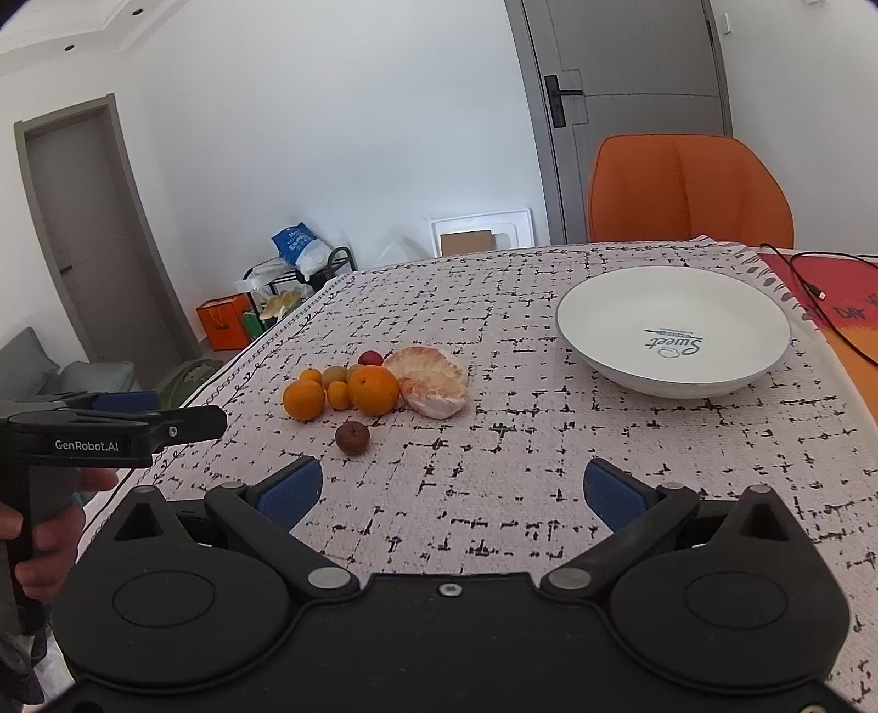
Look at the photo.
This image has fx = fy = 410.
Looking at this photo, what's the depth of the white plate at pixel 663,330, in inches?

I'd estimate 13.3 in.

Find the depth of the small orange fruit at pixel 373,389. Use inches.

12.5 in, roughly.

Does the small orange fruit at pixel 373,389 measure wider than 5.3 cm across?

No

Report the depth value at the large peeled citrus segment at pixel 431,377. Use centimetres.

The large peeled citrus segment at pixel 431,377 sits about 32.9 cm away.

